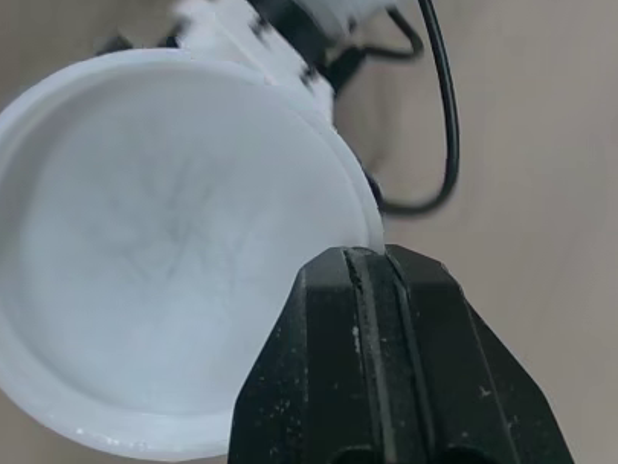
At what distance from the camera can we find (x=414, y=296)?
0.073 metres

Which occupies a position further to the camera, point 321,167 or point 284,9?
point 284,9

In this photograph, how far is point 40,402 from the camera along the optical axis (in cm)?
9.6

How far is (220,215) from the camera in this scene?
10.9 cm

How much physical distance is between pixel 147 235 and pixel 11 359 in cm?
3.0

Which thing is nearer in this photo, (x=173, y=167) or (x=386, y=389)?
(x=386, y=389)

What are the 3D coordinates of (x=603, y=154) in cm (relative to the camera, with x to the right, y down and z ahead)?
(19.4, -5.1, 38.6)

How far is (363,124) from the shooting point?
293 mm

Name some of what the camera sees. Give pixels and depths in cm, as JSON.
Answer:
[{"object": "lid", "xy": [131, 316], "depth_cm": 10.8}]

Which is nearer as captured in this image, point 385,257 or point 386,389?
point 386,389

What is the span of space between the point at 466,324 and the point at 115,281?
65 millimetres

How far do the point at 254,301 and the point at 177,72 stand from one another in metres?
0.043

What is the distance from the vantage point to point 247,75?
0.327ft

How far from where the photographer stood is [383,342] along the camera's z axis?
6.8 cm

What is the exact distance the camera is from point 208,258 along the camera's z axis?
11.1 centimetres

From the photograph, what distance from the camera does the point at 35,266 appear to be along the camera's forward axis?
10.0cm

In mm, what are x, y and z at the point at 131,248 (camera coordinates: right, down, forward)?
(-32, 3, 108)

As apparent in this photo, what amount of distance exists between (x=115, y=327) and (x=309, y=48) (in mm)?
142
